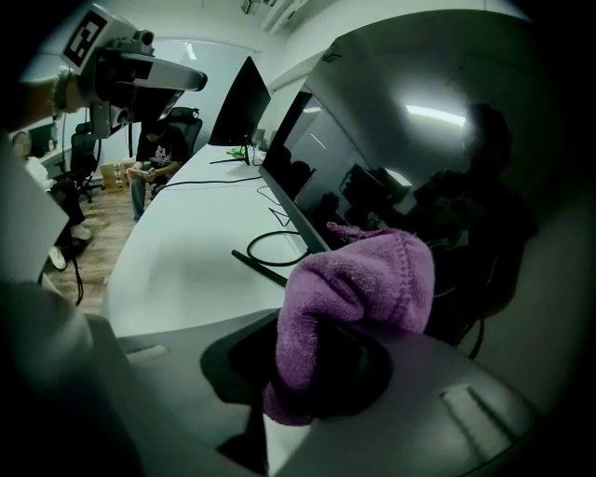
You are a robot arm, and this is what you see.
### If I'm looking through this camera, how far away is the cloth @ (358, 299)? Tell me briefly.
Roughly 7.3 centimetres.

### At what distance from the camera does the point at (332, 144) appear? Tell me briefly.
Estimated at 13.0 centimetres.

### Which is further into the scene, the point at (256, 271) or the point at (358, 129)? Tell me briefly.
The point at (256, 271).

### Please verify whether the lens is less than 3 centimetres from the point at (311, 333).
nope

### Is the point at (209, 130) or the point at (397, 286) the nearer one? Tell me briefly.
The point at (397, 286), it seems.

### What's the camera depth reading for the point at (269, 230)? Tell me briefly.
Roughly 32.8 centimetres from the viewpoint.

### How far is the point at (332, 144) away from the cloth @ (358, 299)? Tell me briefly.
approx 14.4 centimetres

